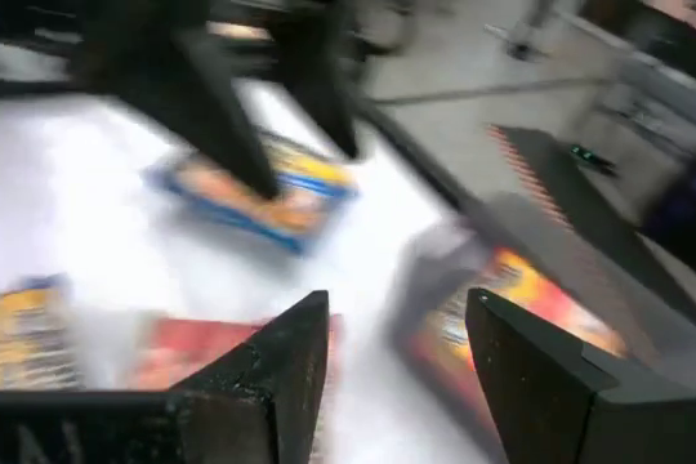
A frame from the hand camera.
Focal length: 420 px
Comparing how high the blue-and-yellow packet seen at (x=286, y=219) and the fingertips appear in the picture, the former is higher.
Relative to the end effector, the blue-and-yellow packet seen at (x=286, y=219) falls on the left.
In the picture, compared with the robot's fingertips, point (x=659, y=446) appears lower.
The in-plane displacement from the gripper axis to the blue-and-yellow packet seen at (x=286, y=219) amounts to 0.063 m left and 0.043 m down.
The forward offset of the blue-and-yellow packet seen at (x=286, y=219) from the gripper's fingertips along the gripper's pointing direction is 0.197 m.
